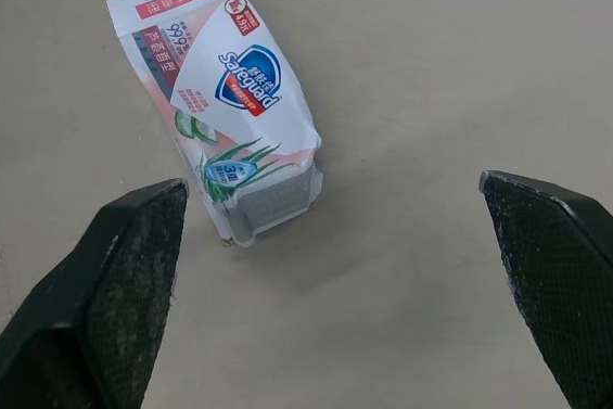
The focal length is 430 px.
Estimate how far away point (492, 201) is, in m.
0.10
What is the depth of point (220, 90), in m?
0.17
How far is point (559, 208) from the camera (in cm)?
7.2
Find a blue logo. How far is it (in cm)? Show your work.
Position in the image: (248, 86)
Edges: (222, 77), (280, 82)
Size in the image = √((280 − 222)² + (82 − 77)²) = 58 px
True size ≈ 2.3 cm
Depth = focal length × true size / size in the image = 430 × 2.3 / 58 = 17.1 cm
